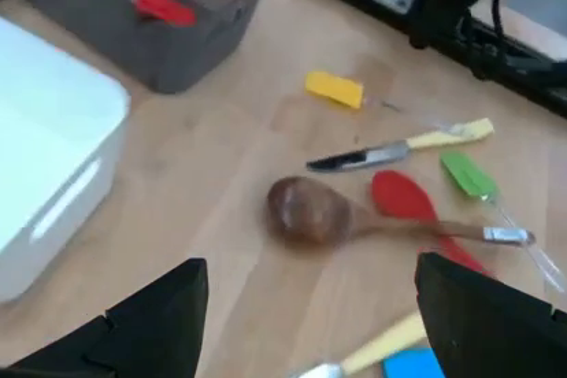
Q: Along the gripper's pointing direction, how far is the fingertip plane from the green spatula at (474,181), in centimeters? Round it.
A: ~29 centimeters
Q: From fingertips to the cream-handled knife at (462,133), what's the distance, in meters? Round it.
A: ~0.38 meters
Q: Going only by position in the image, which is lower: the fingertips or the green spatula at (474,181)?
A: the fingertips
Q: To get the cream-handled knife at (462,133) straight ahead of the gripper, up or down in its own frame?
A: down
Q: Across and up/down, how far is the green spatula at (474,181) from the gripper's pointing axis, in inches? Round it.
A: right: 7 inches, down: 3 inches
